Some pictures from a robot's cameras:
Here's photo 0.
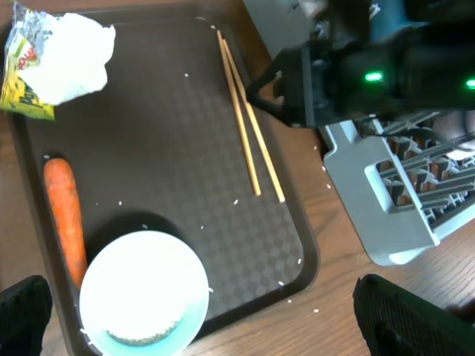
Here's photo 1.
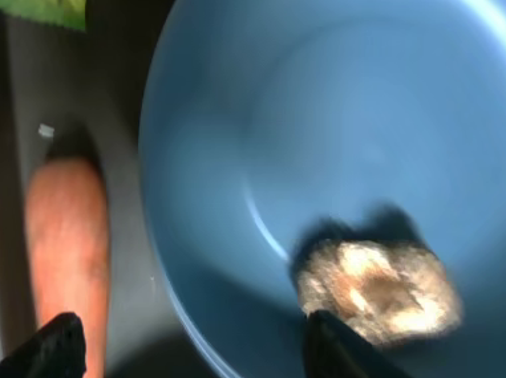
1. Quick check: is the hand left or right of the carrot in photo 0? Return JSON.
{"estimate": "right"}
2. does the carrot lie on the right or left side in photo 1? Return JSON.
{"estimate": "left"}
